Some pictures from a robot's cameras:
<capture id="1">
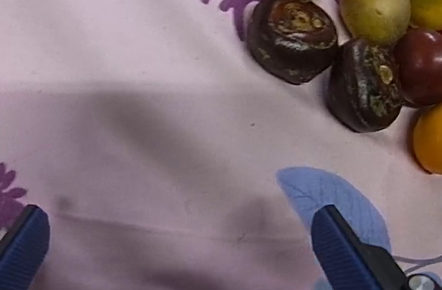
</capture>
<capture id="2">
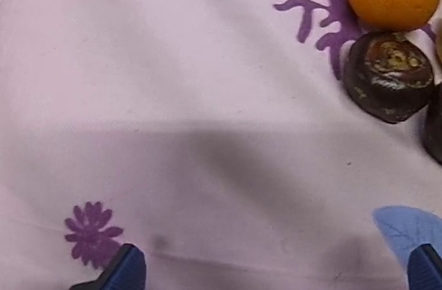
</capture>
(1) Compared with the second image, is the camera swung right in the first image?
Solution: yes
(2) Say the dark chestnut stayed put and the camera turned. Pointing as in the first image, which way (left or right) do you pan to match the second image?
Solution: left
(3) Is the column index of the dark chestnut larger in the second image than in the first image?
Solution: yes
